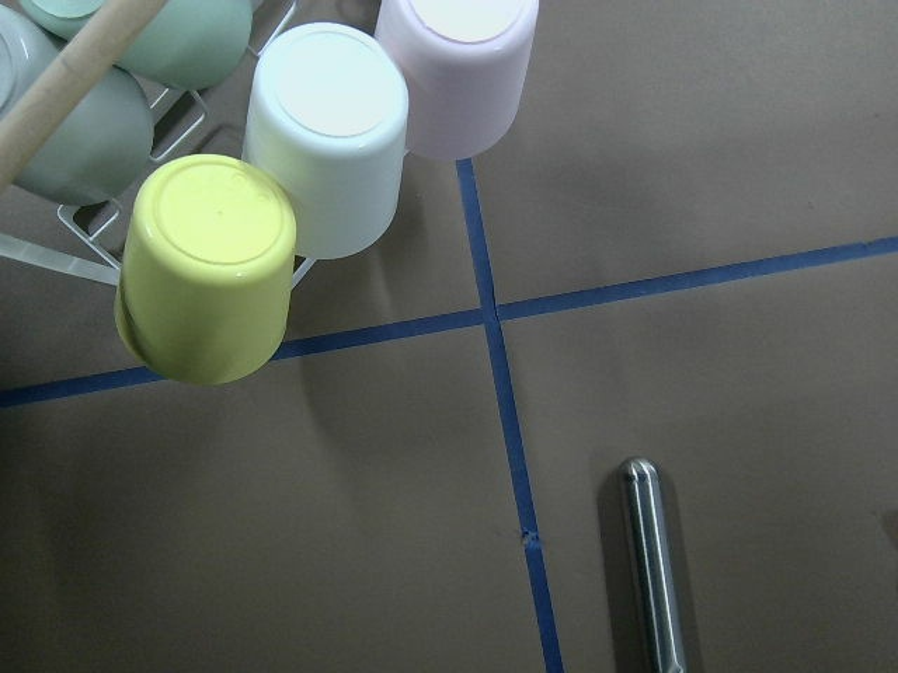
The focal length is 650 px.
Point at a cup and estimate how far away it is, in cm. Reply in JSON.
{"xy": [206, 265], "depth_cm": 23.0}
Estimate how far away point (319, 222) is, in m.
0.273
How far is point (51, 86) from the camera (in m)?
0.218
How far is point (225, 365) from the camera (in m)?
0.277
